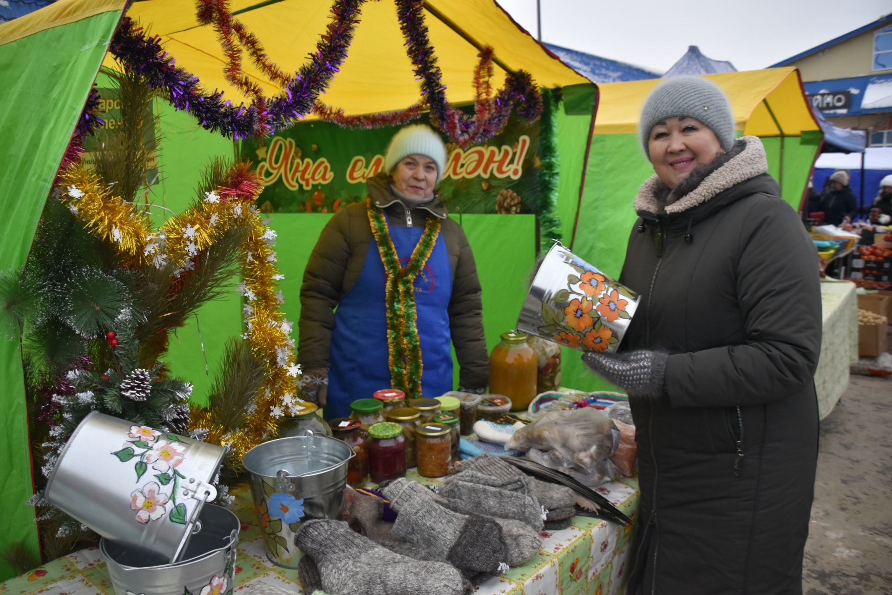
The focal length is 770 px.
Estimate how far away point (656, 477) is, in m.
1.76
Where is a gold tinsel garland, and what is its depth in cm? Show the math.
Pixel: (179, 253)
Endpoints: (80, 167), (294, 413)
Apparent size = sqrt((294 - 80)^2 + (413 - 167)^2) = 326 px
Physical size: about 67.9 cm
Depth = focal length * physical size / apparent size = 770 * 67.9 / 326 = 160.4 cm
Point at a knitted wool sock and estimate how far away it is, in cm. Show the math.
Pixel: (446, 532)
Endpoints: (382, 491), (500, 565)
Apparent size = sqrt((500 - 382)^2 + (565 - 491)^2) = 139 px
Physical size: about 27.0 cm
Depth = focal length * physical size / apparent size = 770 * 27.0 / 139 = 149.6 cm
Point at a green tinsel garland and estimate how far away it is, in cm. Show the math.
Pixel: (401, 300)
Endpoints: (369, 198), (410, 398)
Apparent size = sqrt((410 - 369)^2 + (398 - 198)^2) = 204 px
Physical size: about 70.5 cm
Depth = focal length * physical size / apparent size = 770 * 70.5 / 204 = 266.1 cm
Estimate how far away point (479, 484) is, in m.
1.66
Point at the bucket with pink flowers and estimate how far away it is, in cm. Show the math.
Pixel: (134, 484)
Endpoints: (58, 461), (215, 499)
Apparent size = sqrt((215 - 58)^2 + (499 - 461)^2) = 162 px
Physical size: about 25.9 cm
Depth = focal length * physical size / apparent size = 770 * 25.9 / 162 = 123.1 cm
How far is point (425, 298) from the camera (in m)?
2.68
